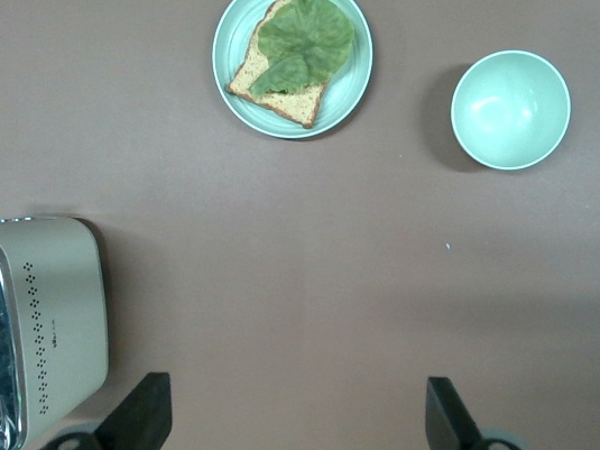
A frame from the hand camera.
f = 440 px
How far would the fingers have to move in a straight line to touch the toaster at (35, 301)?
Roughly 41.7 cm
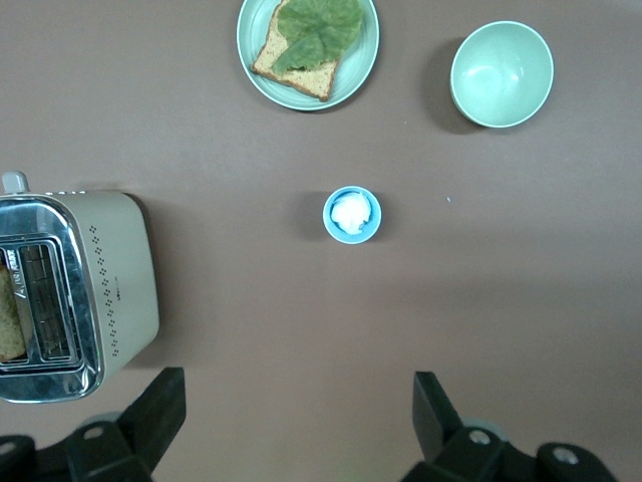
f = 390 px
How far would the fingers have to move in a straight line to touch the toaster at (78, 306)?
Roughly 39.3 cm
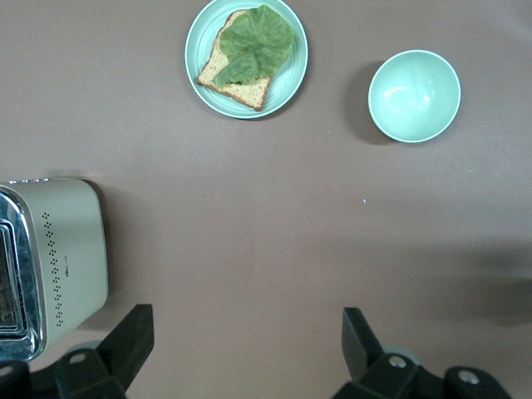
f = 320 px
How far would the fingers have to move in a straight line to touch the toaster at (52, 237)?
Roughly 40.8 cm
